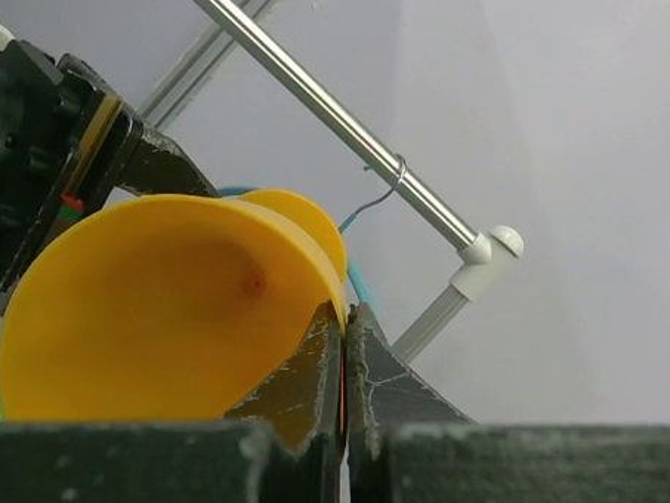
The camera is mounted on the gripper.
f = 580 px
Say the depth of the surface at x=493, y=311. Answer: Roughly 63.5 centimetres
Is the surface at x=531, y=132 more than 27 centimetres from where the picture was taken? Reply YES or NO. Answer: YES
I need to know if the surface at x=509, y=403 is closer than 100 centimetres to the camera. Reply YES or NO. Answer: YES
what is distance of the surface at x=306, y=309 to the camera Answer: Roughly 15.3 centimetres
camera to the surface at x=96, y=401 distance pls Answer: Roughly 14.1 centimetres
